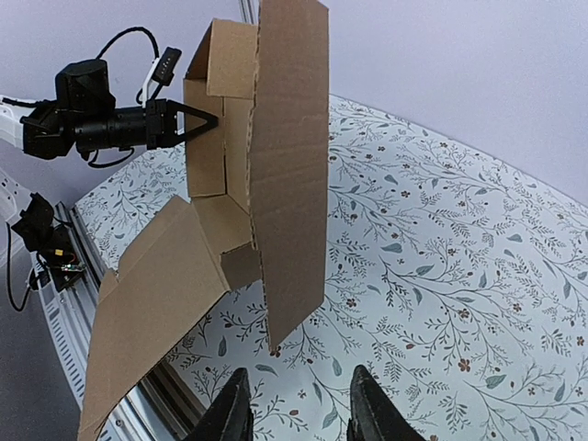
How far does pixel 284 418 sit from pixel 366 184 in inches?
16.48

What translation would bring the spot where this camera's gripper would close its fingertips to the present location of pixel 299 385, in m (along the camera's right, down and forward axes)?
(0.005, 0.155, 0.260)

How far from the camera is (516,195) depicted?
0.507 m

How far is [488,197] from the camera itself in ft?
1.684

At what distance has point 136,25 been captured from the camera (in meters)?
0.612

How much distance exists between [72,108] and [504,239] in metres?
0.680

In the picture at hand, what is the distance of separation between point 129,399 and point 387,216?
49.6 centimetres

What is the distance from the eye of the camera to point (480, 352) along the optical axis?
34.0 centimetres

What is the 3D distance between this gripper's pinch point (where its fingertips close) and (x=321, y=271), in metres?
0.102

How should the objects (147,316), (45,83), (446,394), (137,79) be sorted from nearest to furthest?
(147,316)
(446,394)
(45,83)
(137,79)

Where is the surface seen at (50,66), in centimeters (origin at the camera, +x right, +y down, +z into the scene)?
(-55.9, -34.7, 50.3)

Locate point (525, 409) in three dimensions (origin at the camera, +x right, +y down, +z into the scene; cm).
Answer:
(29.4, 24.4, 27.4)

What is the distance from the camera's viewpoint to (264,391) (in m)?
0.352

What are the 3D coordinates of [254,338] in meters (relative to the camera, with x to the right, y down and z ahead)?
(-0.055, 0.163, 0.403)

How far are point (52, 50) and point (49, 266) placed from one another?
0.480m

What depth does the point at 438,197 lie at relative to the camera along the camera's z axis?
0.529 metres

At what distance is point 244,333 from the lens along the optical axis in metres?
0.409

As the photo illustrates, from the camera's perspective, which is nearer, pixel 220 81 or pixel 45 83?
pixel 220 81

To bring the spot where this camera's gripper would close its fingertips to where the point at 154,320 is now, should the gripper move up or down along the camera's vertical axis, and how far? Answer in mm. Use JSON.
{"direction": "down", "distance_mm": 43}

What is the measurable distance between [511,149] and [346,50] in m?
0.453

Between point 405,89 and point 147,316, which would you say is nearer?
point 147,316

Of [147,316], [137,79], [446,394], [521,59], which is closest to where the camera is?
[147,316]

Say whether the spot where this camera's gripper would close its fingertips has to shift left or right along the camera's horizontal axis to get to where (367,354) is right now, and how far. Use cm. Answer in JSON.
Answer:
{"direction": "right", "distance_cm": 9.2}

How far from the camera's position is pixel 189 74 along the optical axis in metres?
0.372

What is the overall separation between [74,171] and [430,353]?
0.861m

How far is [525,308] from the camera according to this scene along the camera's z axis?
364 mm
